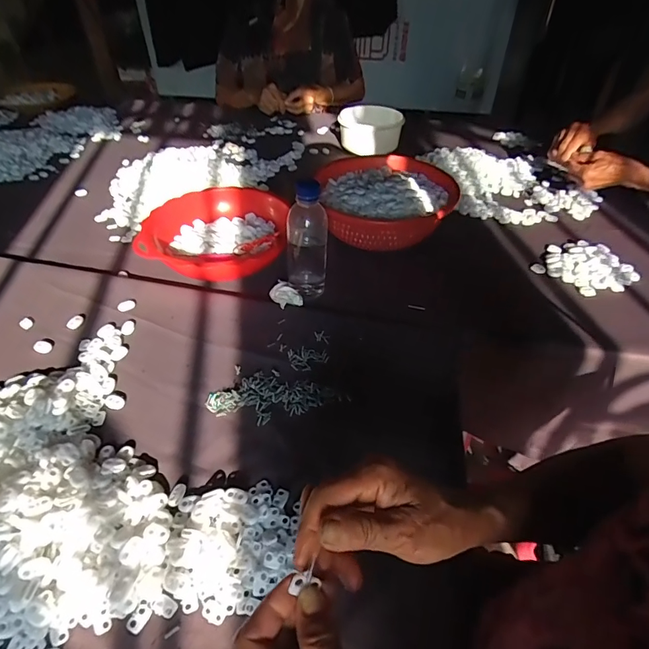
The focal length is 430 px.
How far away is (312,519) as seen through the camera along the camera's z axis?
263 millimetres

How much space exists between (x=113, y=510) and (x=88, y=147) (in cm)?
103.2

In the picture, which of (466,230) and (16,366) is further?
(466,230)

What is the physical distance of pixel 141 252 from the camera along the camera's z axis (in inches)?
24.83

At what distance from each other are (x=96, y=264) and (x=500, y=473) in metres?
0.949

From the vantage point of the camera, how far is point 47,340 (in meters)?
0.567

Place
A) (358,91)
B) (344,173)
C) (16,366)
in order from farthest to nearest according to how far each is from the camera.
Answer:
1. (358,91)
2. (344,173)
3. (16,366)

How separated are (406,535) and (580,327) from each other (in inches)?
19.71

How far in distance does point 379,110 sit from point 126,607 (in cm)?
115.5

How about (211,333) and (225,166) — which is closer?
(211,333)

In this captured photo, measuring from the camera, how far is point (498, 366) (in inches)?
25.54

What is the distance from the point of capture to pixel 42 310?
60.6 centimetres

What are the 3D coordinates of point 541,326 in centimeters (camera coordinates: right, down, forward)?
(31.7, 0.3, 62.9)

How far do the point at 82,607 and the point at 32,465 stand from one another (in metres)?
0.142

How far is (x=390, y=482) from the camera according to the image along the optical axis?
270 millimetres

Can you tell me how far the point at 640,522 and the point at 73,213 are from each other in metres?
0.978

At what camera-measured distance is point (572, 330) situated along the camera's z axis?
0.615 m

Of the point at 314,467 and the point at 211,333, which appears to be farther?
the point at 211,333

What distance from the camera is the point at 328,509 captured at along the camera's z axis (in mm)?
261

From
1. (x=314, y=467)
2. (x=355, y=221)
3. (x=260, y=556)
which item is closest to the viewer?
(x=260, y=556)

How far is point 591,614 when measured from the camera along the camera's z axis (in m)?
0.220

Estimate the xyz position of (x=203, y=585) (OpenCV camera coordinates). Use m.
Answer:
(-0.101, 0.218, 0.358)

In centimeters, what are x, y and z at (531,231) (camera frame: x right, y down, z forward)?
(39.3, -17.7, 81.9)
